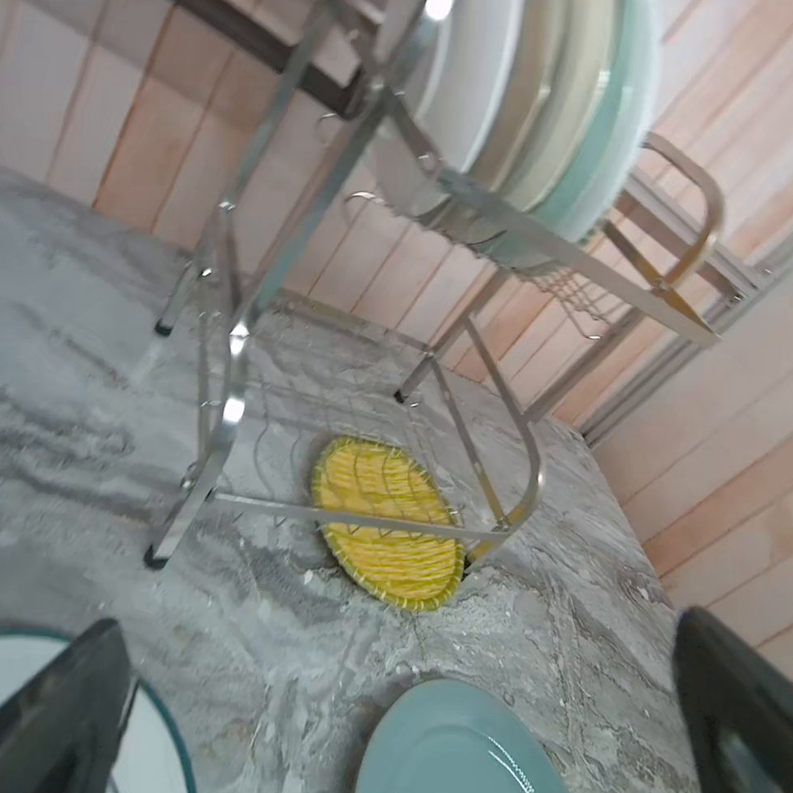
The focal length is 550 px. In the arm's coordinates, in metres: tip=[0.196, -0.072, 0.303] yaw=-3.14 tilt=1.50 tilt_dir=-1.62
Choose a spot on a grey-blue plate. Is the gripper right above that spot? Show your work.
Grey-blue plate: at (450, 749)
Spot straight below the gripper: below the picture
Gap right in the picture ~ 0.254 m
Gap up in the picture ~ 0.148 m
Picture right, in the arm's axes = (cos(yaw), sin(yaw)) = (cos(-3.14), sin(-3.14)) = (-1.000, -0.002)
Picture up, in the arm's axes = (-sin(yaw), cos(yaw)) = (0.002, -1.000)
Move = gap right * picture right + gap up * picture up = 0.254 * (-1.000, -0.002) + 0.148 * (0.002, -1.000) = (-0.254, -0.149) m
Goal = tip + move = (0.196, -0.072) + (-0.254, -0.149) = (-0.058, -0.221) m
Length of the move = sqrt((-0.254)**2 + (-0.149)**2) = 0.294 m
Lined up (within 0.02 m)? 0.294 >= 0.02, so no
